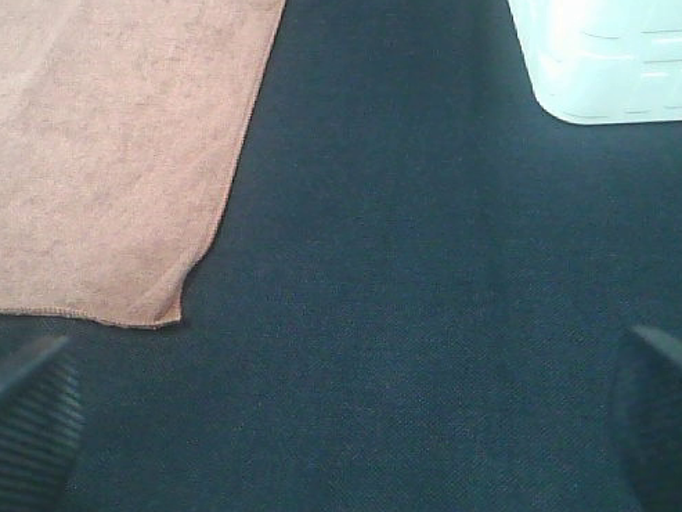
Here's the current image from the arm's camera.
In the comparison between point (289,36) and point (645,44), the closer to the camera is point (645,44).
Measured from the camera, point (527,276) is 40.5 centimeters away.
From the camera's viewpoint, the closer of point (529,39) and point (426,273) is point (426,273).
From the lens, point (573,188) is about 43.8 centimeters away.
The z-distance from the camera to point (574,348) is 37.8 centimeters.
